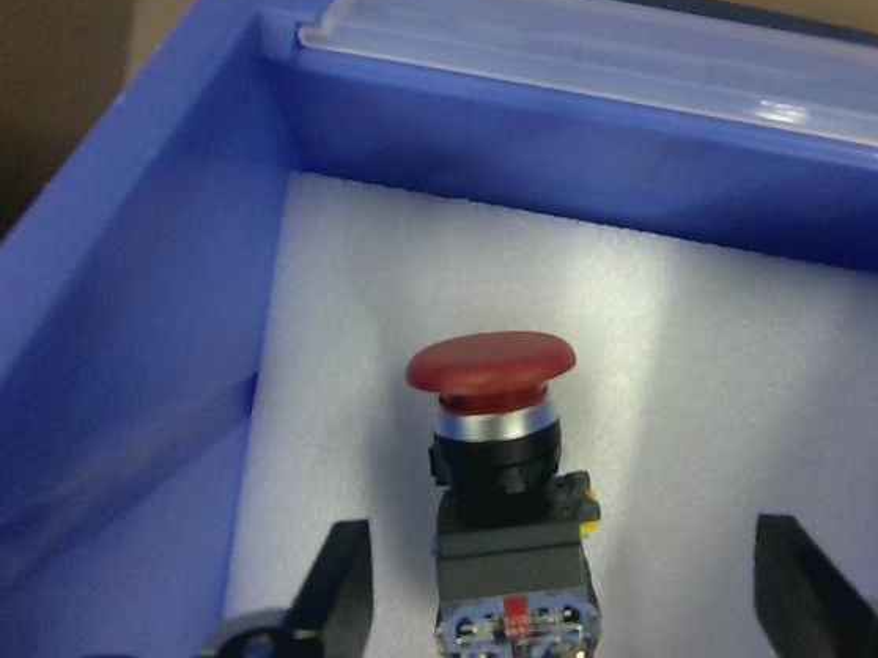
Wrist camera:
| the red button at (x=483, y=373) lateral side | Left. |
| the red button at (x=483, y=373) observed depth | 6.1 inches. |
